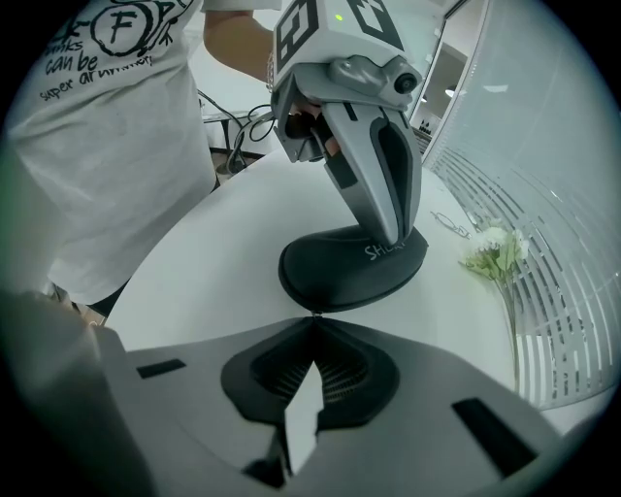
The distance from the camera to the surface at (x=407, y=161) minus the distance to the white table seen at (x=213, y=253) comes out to -4.7 centimetres.
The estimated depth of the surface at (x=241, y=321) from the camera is 11.0 centimetres.
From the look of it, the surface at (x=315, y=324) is 9.7 centimetres from the camera.
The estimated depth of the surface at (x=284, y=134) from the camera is 9.5 centimetres.
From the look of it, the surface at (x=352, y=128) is 6.8 centimetres from the camera.
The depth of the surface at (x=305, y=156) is 12.8 centimetres.
